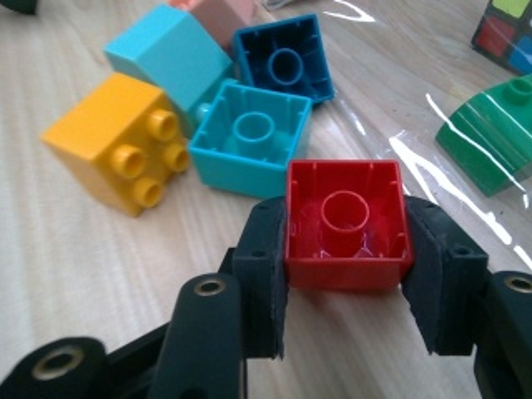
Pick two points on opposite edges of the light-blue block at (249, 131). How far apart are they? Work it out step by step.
True size ≈ 3.6 cm
Endpoints: (236, 191), (260, 88)
Size in pixels = √((260 − 236)² + (191 − 88)²) = 106 px
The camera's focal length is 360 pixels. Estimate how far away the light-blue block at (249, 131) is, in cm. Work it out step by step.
Distance = focal length × true size / size in pixels = 360 × 3.6 / 106 = 12.2 cm
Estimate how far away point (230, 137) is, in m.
0.13
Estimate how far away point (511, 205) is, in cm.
12.9
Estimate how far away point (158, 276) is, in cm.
11.1
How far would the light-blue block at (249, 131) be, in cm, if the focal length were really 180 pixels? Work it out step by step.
Distance = focal length × true size / size in pixels = 180 × 3.6 / 106 = 6.1 cm
